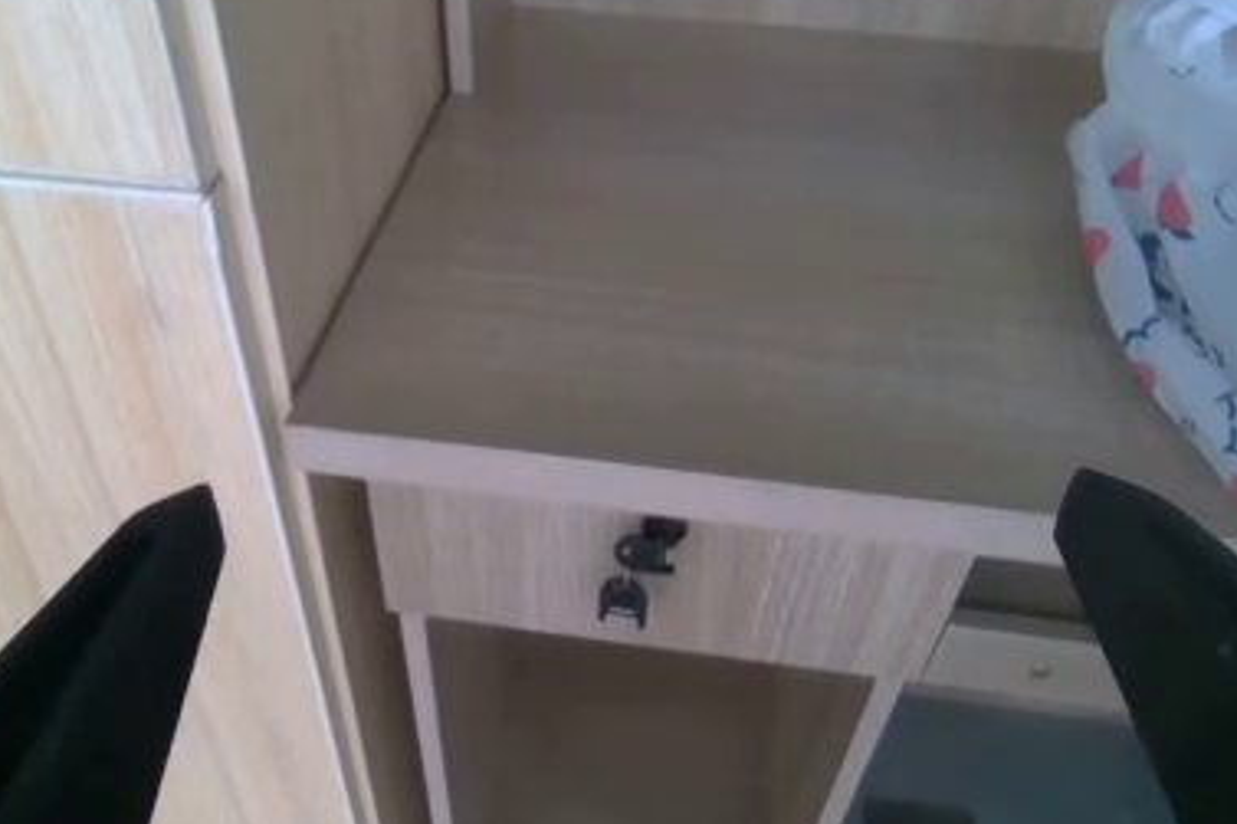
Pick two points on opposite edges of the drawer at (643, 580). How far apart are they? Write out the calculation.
Real size ≈ 26.0 cm
Endpoints: (378, 547), (899, 612)
Size in pixels = sqrt((899 - 378)^2 + (612 - 547)^2) = 525 px
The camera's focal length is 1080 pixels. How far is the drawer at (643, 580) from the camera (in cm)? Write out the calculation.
Distance from the camera = focal length * real size / size in pixels = 1080 * 26.0 / 525 = 53.5 cm
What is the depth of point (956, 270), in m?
0.56
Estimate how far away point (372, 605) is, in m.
0.64
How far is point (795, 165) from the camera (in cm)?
61.9
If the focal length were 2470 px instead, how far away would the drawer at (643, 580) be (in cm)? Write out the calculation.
Distance from the camera = focal length * real size / size in pixels = 2470 * 26.0 / 525 = 122.3 cm
